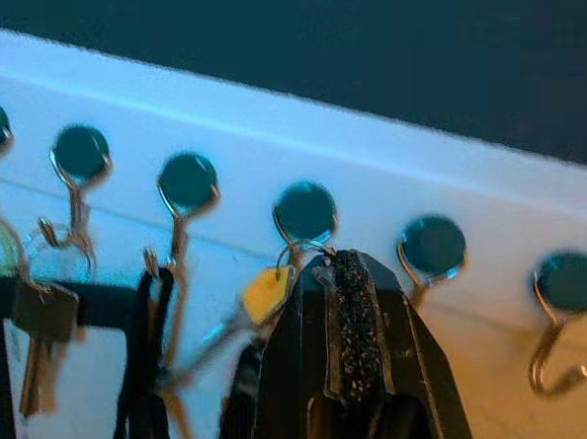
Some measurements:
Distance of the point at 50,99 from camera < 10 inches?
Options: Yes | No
Yes
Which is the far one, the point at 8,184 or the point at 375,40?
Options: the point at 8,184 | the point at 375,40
the point at 8,184
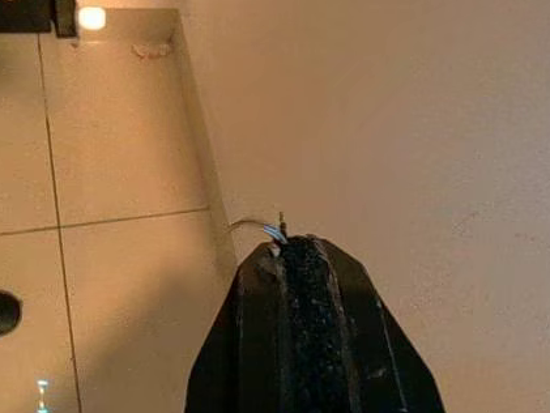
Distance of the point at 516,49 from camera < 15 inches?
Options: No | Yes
Yes
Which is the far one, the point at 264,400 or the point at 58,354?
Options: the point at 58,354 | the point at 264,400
the point at 58,354
